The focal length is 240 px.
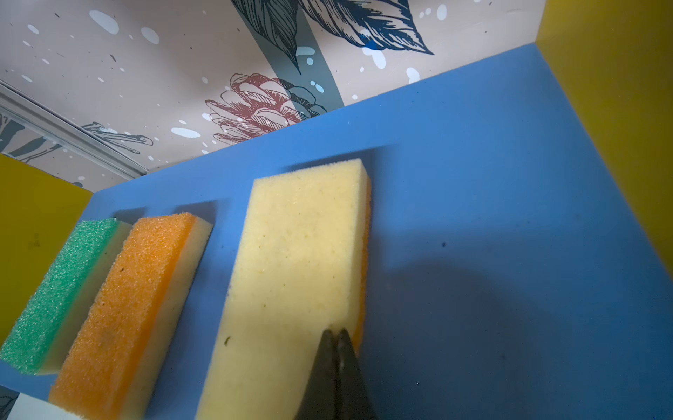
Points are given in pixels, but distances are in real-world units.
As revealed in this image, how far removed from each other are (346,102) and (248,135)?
0.228 metres

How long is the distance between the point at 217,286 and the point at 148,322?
4.1cm

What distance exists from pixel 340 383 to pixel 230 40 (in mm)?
419

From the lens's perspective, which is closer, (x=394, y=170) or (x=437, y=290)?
(x=437, y=290)

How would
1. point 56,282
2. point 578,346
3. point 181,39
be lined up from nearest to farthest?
point 578,346, point 56,282, point 181,39

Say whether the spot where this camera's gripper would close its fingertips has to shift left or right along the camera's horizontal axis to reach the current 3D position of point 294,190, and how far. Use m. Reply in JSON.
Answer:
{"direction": "left", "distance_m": 0.021}

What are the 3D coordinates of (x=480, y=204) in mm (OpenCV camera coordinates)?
(68, -1, 111)

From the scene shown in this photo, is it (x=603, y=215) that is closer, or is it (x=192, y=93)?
(x=603, y=215)

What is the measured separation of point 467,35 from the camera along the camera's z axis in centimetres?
29.3

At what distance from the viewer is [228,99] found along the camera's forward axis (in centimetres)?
43.2

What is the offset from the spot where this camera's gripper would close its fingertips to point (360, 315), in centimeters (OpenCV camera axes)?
(1.2, -0.5, 1.0)

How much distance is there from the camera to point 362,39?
0.315m

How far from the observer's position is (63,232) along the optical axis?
0.292 m

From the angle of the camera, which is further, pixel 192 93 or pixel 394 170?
pixel 192 93

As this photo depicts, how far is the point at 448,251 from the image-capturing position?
0.108m

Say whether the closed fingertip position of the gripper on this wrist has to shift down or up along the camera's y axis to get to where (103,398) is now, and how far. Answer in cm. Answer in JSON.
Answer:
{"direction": "down", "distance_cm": 4.8}

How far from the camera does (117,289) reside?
0.168 m

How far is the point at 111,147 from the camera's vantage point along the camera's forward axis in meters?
0.605

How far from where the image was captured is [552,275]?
89 millimetres

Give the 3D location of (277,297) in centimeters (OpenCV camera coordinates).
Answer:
(-2.6, 3.8, 10.7)

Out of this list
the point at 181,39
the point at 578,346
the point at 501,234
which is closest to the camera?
the point at 578,346

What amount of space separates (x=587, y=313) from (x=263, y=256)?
129 millimetres

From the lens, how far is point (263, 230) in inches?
4.97

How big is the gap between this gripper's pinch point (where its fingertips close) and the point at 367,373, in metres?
0.022

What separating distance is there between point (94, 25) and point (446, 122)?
51.6 cm

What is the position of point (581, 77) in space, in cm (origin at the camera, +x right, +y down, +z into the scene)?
(10.9, -5.4, 10.5)

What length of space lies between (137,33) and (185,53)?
0.216 feet
